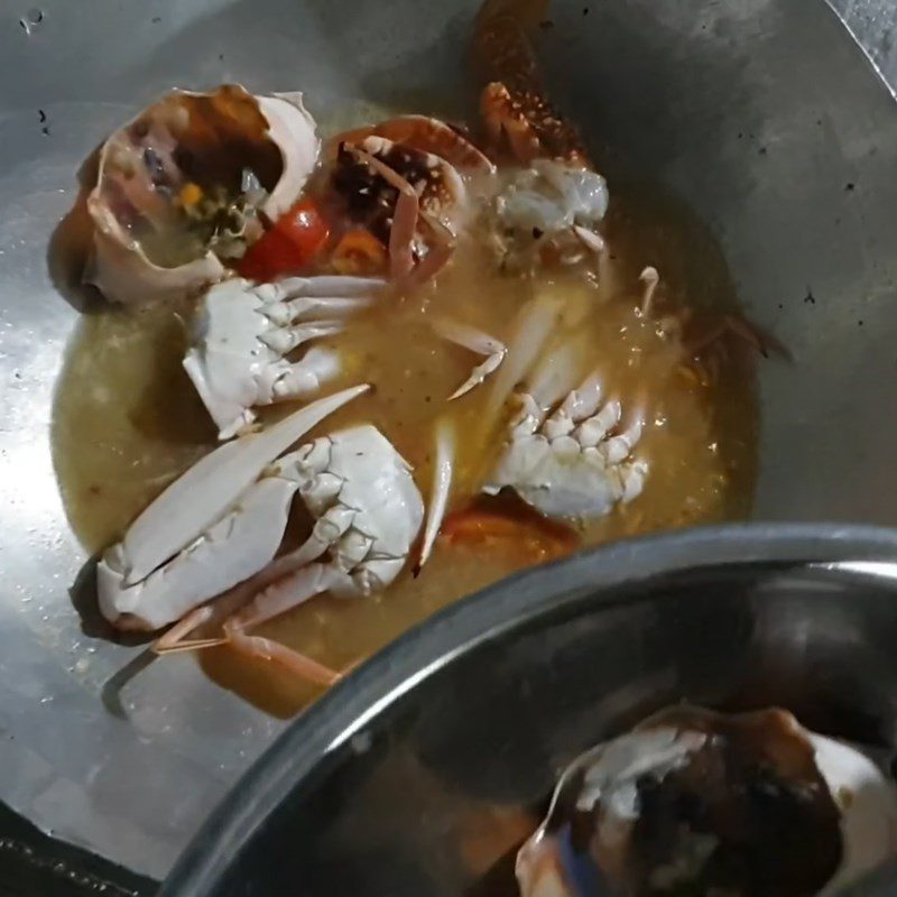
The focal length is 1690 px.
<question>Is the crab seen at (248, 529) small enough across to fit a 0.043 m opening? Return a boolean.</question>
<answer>False</answer>
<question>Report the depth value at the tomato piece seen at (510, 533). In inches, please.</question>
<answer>21.3 in.</answer>
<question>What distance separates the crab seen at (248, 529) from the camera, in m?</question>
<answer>0.519 m.</answer>
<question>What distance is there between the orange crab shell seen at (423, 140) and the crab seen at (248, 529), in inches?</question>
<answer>5.7 in.</answer>
